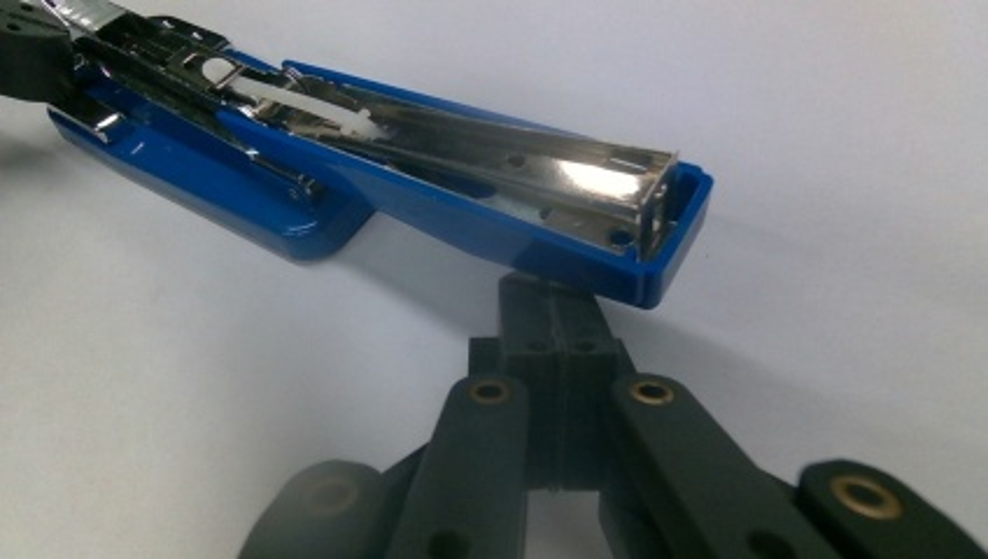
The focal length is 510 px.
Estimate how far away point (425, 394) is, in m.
0.112
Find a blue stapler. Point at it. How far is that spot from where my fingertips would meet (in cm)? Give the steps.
Where the fingertips would meet: pixel (533, 308), depth ≈ 11.2 cm
Blue stapler: pixel (292, 147), depth ≈ 11.7 cm
Forward = object depth - fingertip depth = 11.7 - 11.2 = 0.5 cm
Right of the fingertips ≈ -5.5 cm
Down from the fingertips ≈ -3.7 cm
Distance = sqrt(forward^2 + right^2 + down^2) = sqrt(0.5^2 + (-5.5)^2 + (-3.7)^2) = 6.6 cm
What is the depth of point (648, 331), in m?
0.114
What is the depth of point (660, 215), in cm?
8.8
